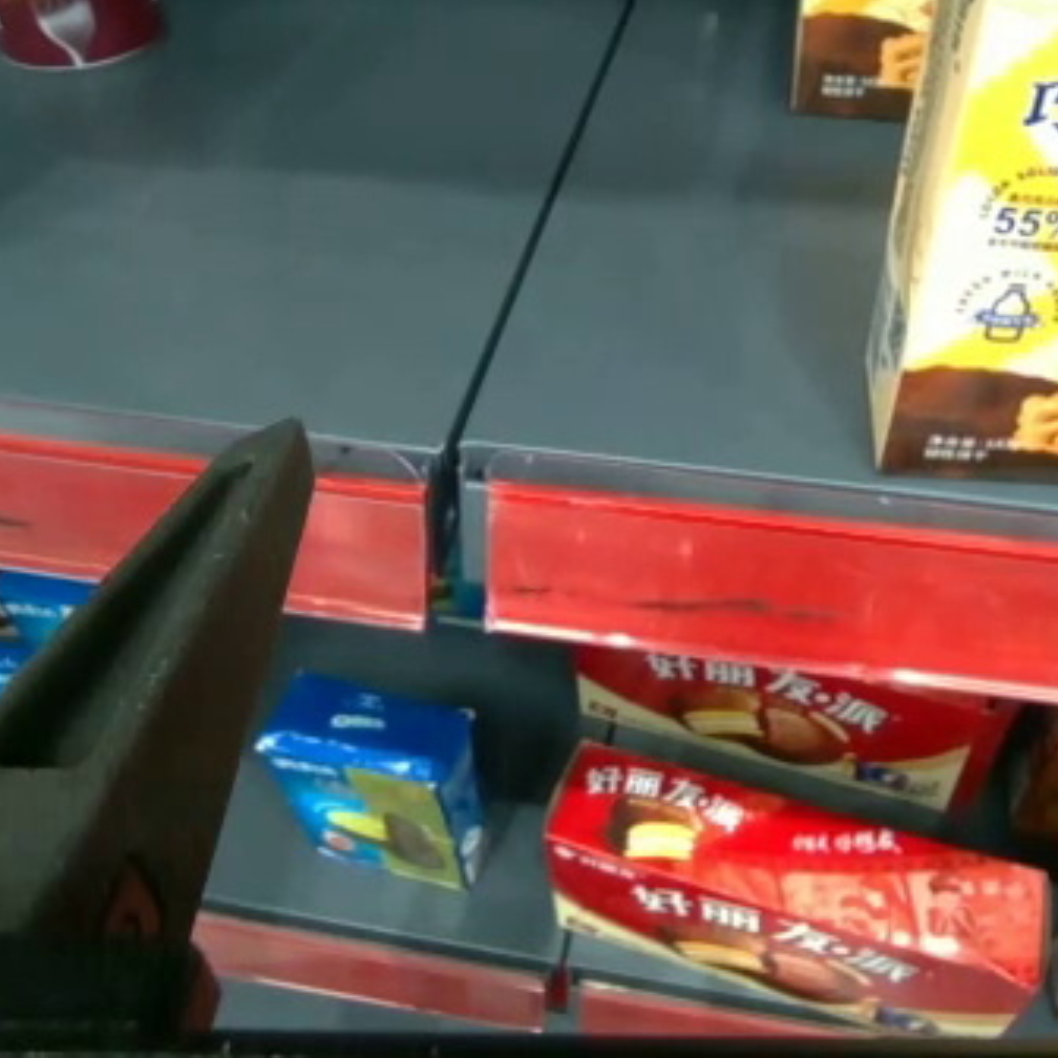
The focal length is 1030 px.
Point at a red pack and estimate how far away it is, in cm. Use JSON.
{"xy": [854, 917], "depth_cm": 49.1}
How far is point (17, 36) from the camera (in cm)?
39.3
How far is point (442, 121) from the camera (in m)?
0.372
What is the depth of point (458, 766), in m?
0.538
